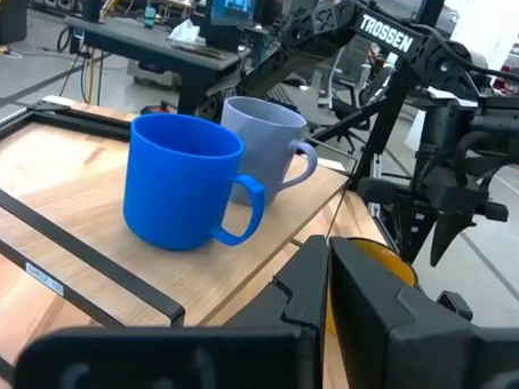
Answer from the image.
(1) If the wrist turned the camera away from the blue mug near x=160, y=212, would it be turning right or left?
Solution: right
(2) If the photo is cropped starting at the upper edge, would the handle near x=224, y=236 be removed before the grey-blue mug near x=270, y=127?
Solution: no
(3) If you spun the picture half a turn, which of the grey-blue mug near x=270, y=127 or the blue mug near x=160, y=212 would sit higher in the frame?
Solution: the blue mug
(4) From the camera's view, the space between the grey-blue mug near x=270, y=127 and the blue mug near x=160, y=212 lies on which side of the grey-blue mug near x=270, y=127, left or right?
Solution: left
